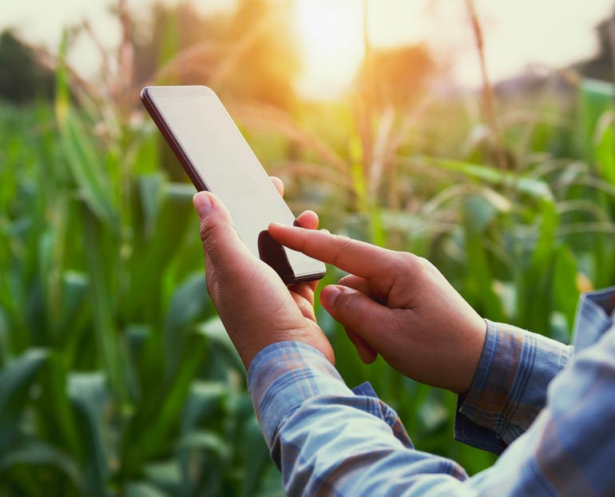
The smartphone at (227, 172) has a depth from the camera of 632 mm.
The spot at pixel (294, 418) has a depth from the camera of 483 mm.
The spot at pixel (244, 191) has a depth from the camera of 633 mm.
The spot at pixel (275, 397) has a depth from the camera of 497 mm.
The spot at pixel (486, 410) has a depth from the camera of 575 mm.
